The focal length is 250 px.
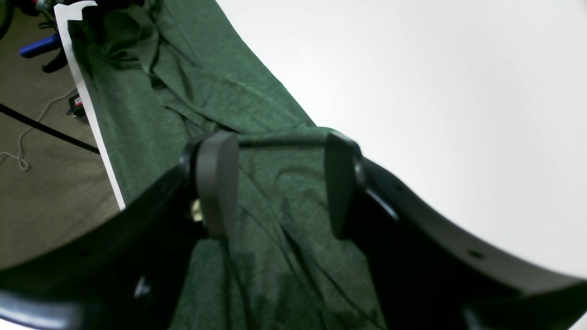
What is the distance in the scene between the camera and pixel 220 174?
0.087 m

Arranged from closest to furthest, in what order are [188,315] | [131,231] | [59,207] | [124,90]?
[131,231], [188,315], [124,90], [59,207]

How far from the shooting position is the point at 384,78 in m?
0.252

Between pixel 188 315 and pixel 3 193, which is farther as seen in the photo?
pixel 3 193

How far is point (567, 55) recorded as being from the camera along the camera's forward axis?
0.237 meters

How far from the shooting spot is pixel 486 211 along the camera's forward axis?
20.8 centimetres

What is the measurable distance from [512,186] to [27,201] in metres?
1.593

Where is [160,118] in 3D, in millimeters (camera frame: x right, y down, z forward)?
(-142, -51, 271)

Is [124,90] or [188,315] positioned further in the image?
[124,90]

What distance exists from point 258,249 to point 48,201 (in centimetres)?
132.8

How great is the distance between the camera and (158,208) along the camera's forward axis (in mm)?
70

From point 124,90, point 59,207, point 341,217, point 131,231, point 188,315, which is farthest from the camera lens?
point 59,207

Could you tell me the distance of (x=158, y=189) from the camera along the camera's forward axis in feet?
0.257

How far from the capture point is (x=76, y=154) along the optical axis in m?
1.104

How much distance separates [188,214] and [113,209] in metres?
1.184

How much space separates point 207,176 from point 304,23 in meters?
0.264

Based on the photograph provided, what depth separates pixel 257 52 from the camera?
0.278 m

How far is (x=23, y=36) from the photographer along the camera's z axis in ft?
4.474

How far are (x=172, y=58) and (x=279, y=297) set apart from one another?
279 millimetres

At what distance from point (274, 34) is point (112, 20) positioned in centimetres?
21.9

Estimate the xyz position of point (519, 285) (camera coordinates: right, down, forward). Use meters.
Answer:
(0.039, 0.021, 0.042)

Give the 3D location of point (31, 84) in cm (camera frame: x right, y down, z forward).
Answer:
(-134.3, -41.9, 126.9)

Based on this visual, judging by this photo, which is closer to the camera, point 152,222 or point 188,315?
point 152,222
